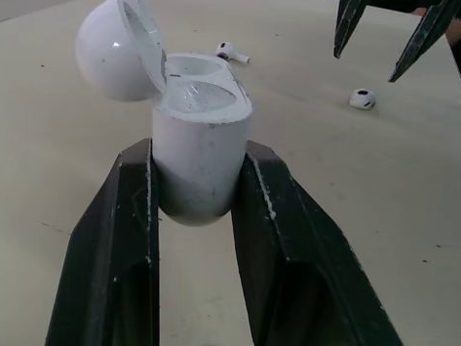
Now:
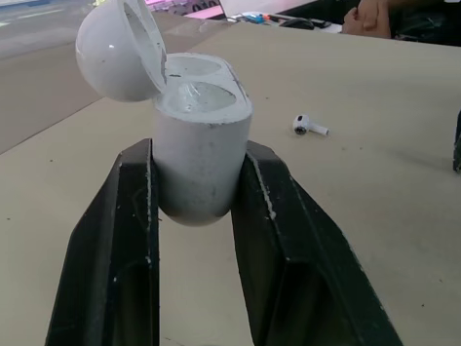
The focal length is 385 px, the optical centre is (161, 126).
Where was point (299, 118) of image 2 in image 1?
[222, 45]
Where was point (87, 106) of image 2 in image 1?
[2, 20]
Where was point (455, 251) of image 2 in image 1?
[351, 159]
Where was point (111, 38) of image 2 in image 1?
moved
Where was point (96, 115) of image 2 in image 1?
[11, 29]
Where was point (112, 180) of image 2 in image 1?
on the gripper
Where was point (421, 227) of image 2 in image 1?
[324, 140]
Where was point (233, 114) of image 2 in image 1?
on the gripper
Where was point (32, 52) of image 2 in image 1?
out of view
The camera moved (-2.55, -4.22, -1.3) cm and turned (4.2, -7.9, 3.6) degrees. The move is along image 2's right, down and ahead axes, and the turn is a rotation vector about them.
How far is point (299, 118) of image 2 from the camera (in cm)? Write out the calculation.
Match in image 1: (222, 45)
Lens distortion: small
With the camera's turn undone = (222, 45) rotated by (-4.2, 7.9, -3.6) degrees = (272, 67)
Parallax in y = 67 - 118 = -51 px
Pixels from centre = 67 - 126 = -59 px
Depth = (focal length · move down - pixels from centre · move ahead) / parallax = (385 · (-4.22) - (-59) · (-1.3)) / (-51) = (-1624.7 - 76.7) / (-51) = -1701.4 / (-51) = 33.4 cm
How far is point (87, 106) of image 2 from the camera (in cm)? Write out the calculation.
Match in image 1: (2, 20)
Lens distortion: small
With the camera's turn undone = (2, 20) rotated by (-4.2, 7.9, -3.6) degrees = (58, 62)
Parallax in y = 62 - 106 = -44 px
Pixels from centre = 62 - 126 = -64 px
Depth = (focal length · move down - pixels from centre · move ahead) / parallax = (385 · (-4.22) - (-64) · (-1.3)) / (-44) = (-1624.7 - 83.2) / (-44) = -1707.9 / (-44) = 38.8 cm
